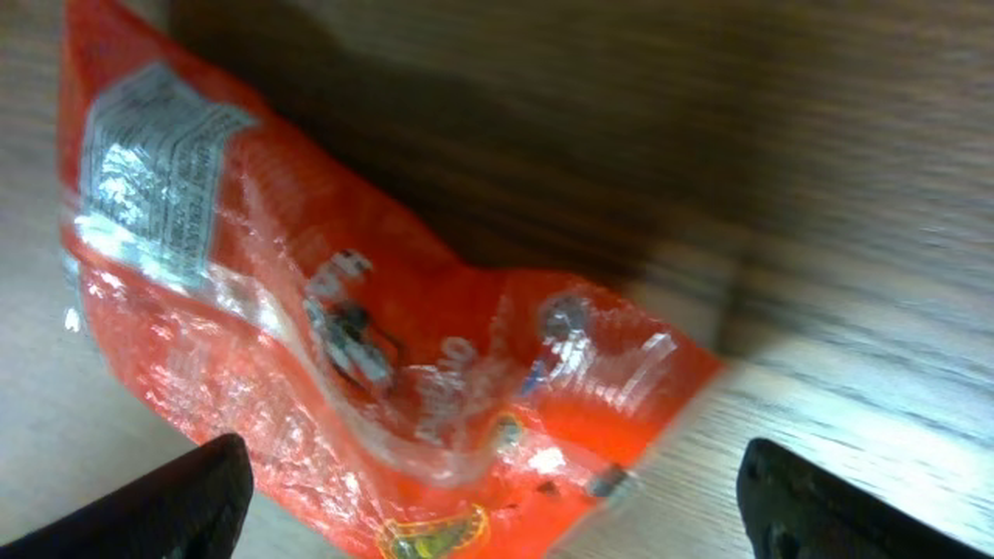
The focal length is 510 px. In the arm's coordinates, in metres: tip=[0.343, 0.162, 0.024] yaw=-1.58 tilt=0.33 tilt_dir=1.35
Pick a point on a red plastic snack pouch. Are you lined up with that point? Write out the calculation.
Red plastic snack pouch: at (446, 395)
Spot straight below the gripper: (494, 457)
Offset right in the image ≈ -0.009 m
Offset up in the image ≈ 0.013 m
Image right, in the arm's axes = (cos(yaw), sin(yaw)) = (cos(-1.58), sin(-1.58)) = (-0.009, -1.000)
Image up, in the arm's axes = (-sin(yaw), cos(yaw)) = (1.000, -0.009)
Move = offset right × image right + offset up × image up = -0.009 × (-0.009, -1.000) + 0.013 × (1.000, -0.009) = (0.013, 0.009) m
Goal = tip + move = (0.343, 0.162) + (0.013, 0.009) = (0.356, 0.171) m
Distance to move = √(0.013² + 0.009²) = 0.016 m
Lined up (within 0.02 m)? 0.016 < 0.02, so yes
